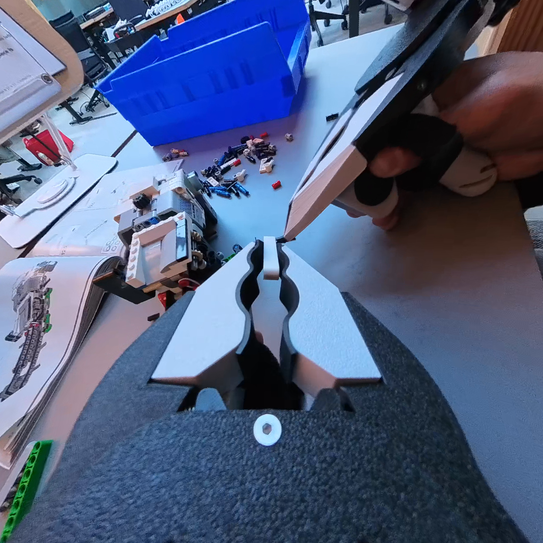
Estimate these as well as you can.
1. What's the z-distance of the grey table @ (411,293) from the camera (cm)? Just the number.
15.8
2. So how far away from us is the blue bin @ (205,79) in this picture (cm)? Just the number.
30.6
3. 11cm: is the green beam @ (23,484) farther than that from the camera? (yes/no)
yes
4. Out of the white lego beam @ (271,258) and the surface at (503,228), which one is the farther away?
surface at (503,228)
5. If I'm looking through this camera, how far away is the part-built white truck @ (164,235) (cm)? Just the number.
17.4
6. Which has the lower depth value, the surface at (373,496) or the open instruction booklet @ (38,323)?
surface at (373,496)
